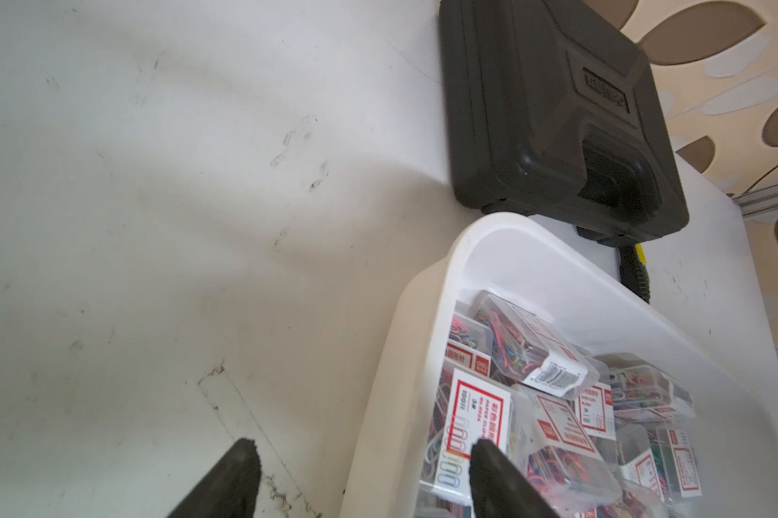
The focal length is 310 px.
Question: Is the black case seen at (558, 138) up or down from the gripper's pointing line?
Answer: up

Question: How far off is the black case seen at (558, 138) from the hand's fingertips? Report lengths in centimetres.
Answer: 21.4

